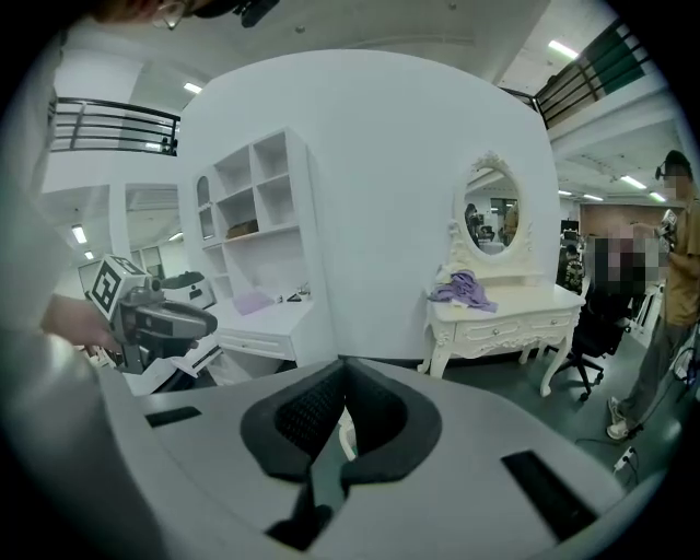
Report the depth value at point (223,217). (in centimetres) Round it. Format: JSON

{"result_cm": 108}

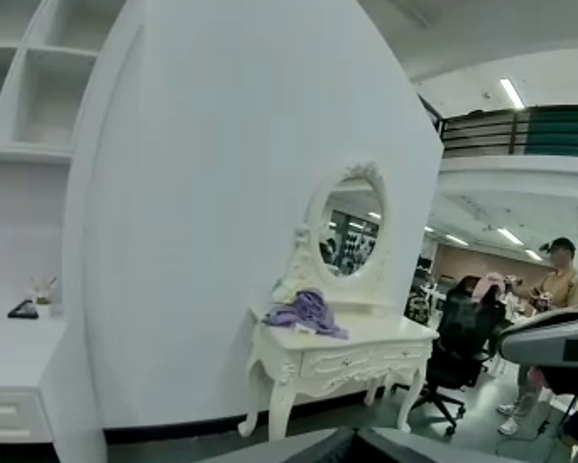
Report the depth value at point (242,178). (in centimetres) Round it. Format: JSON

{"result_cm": 119}

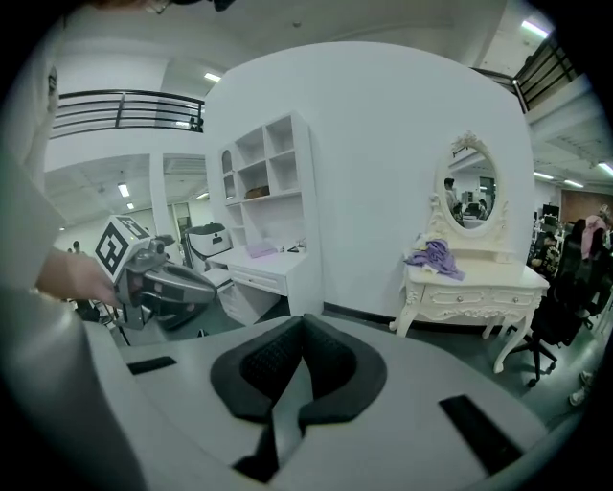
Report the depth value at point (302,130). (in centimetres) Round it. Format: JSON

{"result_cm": 102}

